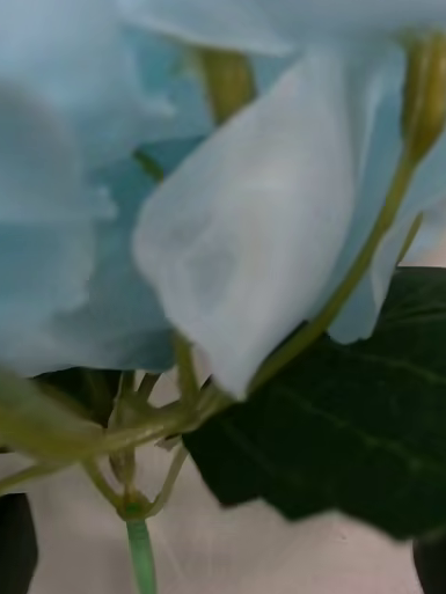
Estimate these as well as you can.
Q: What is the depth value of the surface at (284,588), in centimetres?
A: 12.3 cm.
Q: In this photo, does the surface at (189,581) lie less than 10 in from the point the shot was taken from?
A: Yep.
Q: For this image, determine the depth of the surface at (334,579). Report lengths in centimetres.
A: 12.4 cm.
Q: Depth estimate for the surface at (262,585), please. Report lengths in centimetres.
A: 12.2 cm.
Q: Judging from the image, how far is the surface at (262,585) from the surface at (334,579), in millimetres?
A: 19 mm.
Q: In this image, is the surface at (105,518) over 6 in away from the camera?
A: Nope.
